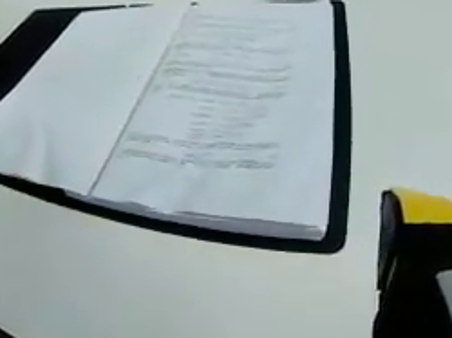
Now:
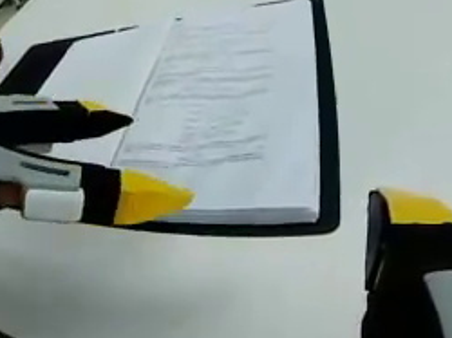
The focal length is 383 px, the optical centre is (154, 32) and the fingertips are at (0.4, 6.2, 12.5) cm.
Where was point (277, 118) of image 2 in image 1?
[291, 126]
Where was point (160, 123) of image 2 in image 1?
[166, 115]
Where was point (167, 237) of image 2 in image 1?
[169, 238]
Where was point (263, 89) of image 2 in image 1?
[277, 93]
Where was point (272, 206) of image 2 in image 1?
[279, 220]
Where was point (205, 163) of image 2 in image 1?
[212, 164]
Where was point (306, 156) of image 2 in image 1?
[317, 171]
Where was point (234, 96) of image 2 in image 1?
[246, 96]
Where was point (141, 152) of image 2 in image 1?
[145, 143]
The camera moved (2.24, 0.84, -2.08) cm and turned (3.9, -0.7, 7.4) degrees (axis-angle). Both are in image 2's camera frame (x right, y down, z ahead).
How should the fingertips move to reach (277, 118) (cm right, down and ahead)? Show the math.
Same point in image 1: (291, 126)
Lens distortion: too large to triangulate
Depth by eye ≈ 30.8 cm
Right of the camera ≈ 10.5 cm
Down from the camera ≈ 7.3 cm
From the fingertips = (right, down, depth) - fingertips = (10.5, 7.3, 30.8) - (0.4, 6.2, 12.5) = (10.1, 1.1, 18.3) cm
Between the fingers? no
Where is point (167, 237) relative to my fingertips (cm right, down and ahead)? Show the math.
Same point in image 1: (169, 238)
Lens distortion: too large to triangulate
Depth by eye ≈ 26.1 cm
Right of the camera ≈ 1.0 cm
Down from the camera ≈ 15.6 cm
From the fingertips = (right, down, depth) - fingertips = (1.0, 15.6, 26.1) - (0.4, 6.2, 12.5) = (0.6, 9.4, 13.6) cm
Between the fingers? no
